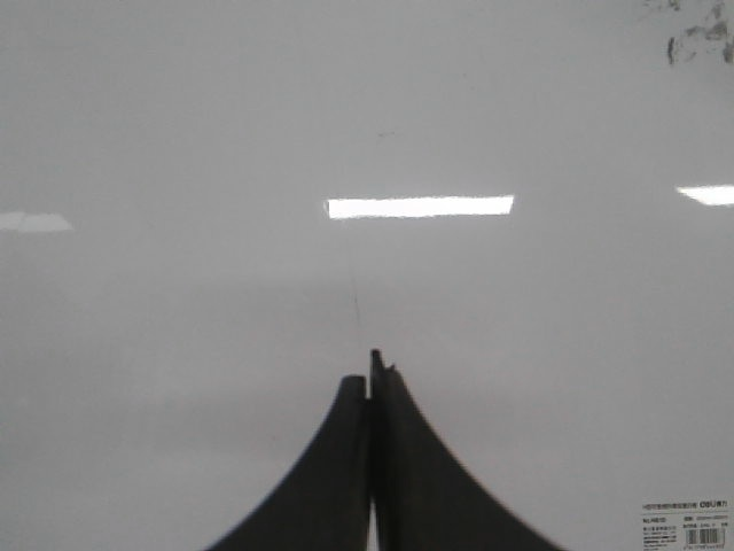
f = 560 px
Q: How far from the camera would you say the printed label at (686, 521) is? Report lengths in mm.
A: 314 mm
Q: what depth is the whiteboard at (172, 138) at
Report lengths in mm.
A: 314 mm
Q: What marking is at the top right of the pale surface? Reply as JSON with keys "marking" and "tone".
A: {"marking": "smudges", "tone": "dark"}
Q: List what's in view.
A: A glossy whiteboard-like surface with light reflections and dark smudges, a printed barcode sticker, and dark gripper jaws.
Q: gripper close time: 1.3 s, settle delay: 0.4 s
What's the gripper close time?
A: 1.3 s
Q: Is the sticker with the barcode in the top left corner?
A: No, it's bottom right.
